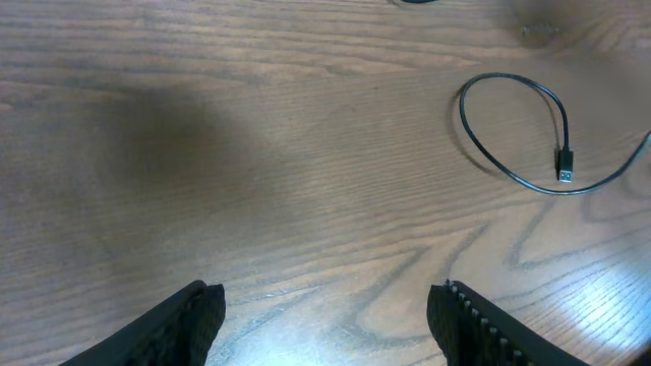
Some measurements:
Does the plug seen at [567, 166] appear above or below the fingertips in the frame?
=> above
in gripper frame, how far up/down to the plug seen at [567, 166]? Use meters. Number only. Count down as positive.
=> 0.083
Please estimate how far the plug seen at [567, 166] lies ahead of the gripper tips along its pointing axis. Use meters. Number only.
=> 0.293
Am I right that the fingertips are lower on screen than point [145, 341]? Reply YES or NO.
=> NO
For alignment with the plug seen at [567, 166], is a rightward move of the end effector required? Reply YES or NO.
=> YES
